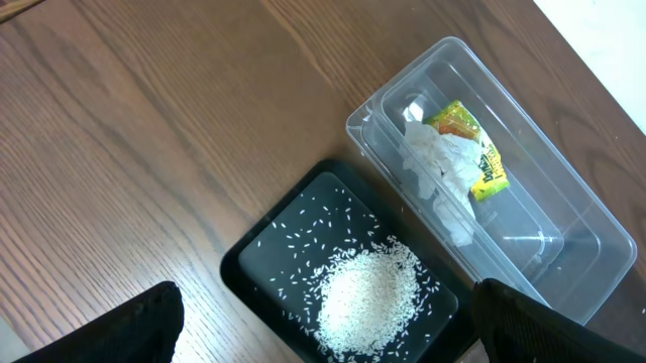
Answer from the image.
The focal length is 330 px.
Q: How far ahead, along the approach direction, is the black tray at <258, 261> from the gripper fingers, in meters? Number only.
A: 0.239
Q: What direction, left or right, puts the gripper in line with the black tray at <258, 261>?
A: left
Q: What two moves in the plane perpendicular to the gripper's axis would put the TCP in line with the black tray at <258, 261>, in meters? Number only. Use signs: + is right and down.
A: (-0.079, 0.185)
